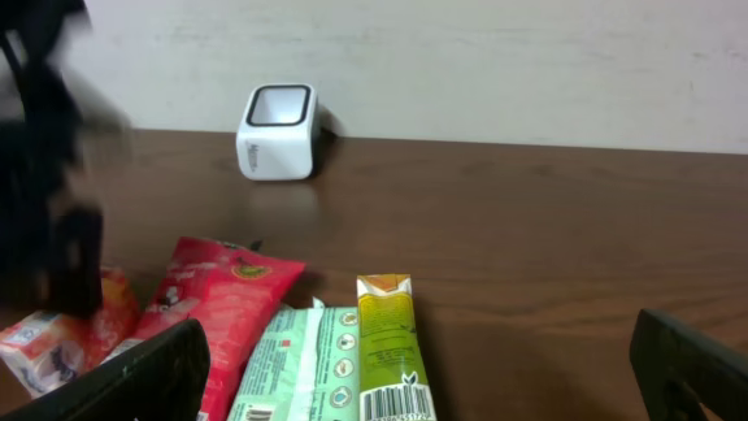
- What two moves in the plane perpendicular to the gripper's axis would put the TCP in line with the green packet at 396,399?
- 0.3in left, then 3.9in down
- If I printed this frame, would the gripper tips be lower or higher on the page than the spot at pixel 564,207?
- lower
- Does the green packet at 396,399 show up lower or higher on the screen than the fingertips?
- lower
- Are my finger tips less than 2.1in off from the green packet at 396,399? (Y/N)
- N
